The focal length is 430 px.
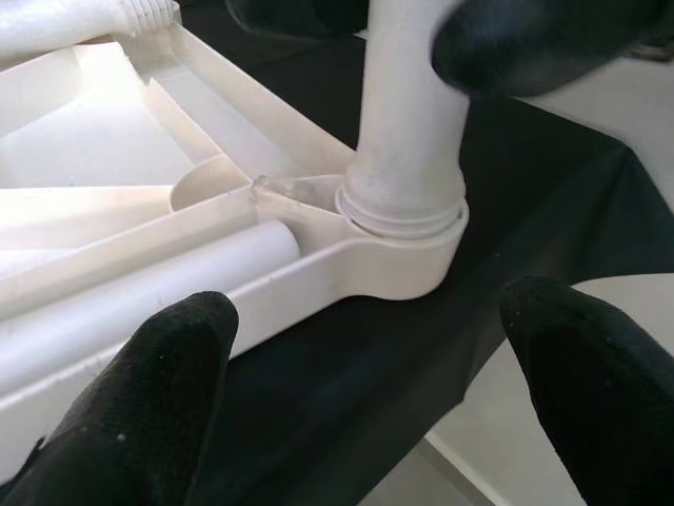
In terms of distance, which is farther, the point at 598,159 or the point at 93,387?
the point at 598,159

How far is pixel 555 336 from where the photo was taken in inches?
3.14

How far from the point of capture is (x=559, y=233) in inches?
10.76

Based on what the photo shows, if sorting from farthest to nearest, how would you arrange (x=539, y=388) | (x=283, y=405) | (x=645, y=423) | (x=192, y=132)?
(x=192, y=132)
(x=283, y=405)
(x=539, y=388)
(x=645, y=423)

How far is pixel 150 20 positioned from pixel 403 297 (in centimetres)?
29.3

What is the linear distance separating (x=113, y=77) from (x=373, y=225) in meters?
0.266

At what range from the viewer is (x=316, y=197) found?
19.3cm

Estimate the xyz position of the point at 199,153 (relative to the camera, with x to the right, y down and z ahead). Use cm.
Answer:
(-8.3, -6.1, 25.5)

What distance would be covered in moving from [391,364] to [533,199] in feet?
0.481

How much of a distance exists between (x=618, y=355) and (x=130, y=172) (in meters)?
0.263

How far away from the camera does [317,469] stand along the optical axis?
15.9 cm

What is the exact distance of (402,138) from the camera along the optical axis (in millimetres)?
146

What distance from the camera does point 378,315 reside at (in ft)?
0.654

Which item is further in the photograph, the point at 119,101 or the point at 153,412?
the point at 119,101

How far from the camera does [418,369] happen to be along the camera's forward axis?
0.624ft

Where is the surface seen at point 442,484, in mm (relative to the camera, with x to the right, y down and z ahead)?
(195, 433, 821)

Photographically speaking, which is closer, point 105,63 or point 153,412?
point 153,412

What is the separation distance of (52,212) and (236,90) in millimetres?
145

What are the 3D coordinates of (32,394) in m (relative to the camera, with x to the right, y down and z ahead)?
(-0.099, 0.044, 0.138)

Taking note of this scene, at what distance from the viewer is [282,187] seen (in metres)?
0.198

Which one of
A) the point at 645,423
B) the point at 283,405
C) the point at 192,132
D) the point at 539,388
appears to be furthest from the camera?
the point at 192,132

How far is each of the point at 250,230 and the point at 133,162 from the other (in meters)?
0.124

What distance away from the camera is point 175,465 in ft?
0.215
